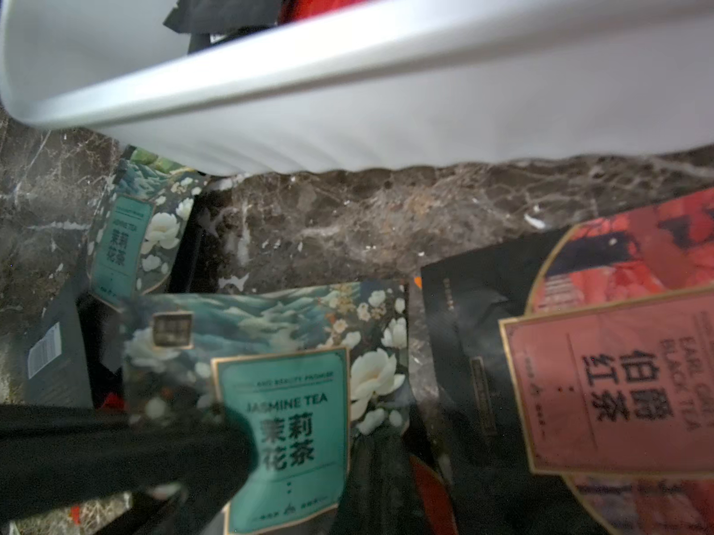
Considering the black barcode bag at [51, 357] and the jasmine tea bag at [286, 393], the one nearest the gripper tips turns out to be the jasmine tea bag.
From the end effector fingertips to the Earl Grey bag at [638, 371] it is 7cm.
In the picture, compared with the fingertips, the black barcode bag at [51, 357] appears higher.
